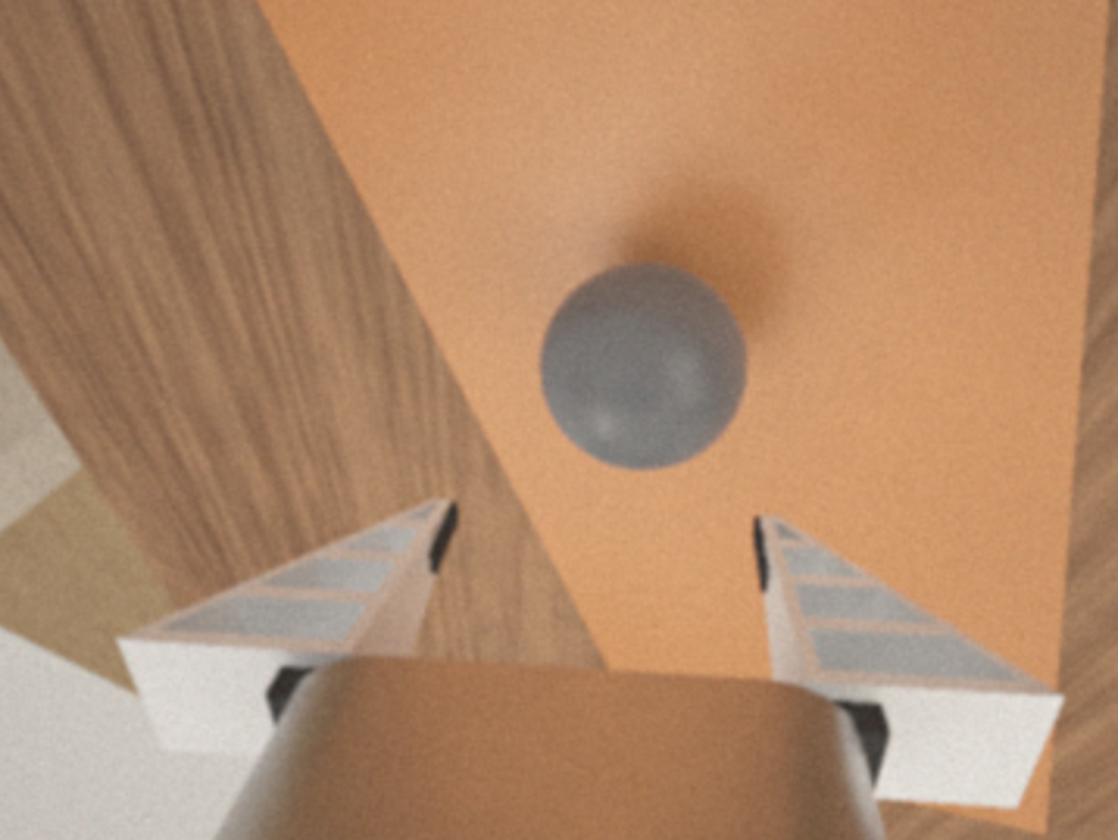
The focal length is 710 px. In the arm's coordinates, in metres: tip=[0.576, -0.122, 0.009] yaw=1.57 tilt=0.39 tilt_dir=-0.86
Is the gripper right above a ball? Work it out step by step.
Ball: pixel (644, 366)
Going straight down, the gripper lands at: (641, 443)
Gap right in the image ~ -0.002 m
Gap up in the image ~ 0.019 m
Image right, in the arm's axes = (cos(yaw), sin(yaw)) = (cos(1.57), sin(1.57)) = (0.001, 1.000)
Image up, in the arm's axes = (-sin(yaw), cos(yaw)) = (-1.000, 0.001)
Move = gap right * image right + gap up * image up = -0.002 * (0.001, 1.000) + 0.019 * (-1.000, 0.001) = (-0.019, -0.002) m
Target = tip + move = (0.576, -0.122) + (-0.019, -0.002) = (0.557, -0.124) m
Distance to move = sqrt((-0.019)**2 + (-0.002)**2) = 0.019 m
Lined up (within 0.02 m)? 0.019 < 0.02, so yes
